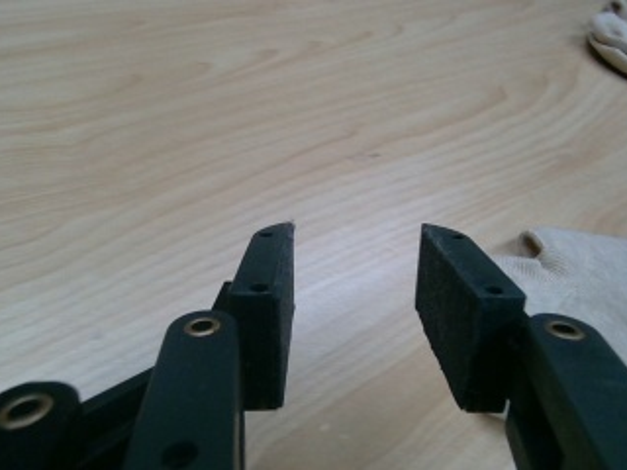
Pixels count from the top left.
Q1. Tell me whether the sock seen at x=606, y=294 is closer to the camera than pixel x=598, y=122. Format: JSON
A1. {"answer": true}

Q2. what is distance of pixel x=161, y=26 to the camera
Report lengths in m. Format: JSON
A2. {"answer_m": 0.287}

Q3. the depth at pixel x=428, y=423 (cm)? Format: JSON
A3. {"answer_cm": 15.0}

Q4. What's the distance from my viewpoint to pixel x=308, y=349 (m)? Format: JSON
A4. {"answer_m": 0.161}

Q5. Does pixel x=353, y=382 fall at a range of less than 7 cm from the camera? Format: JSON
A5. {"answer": false}

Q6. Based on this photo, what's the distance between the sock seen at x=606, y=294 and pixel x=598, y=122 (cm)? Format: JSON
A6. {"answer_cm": 16.2}

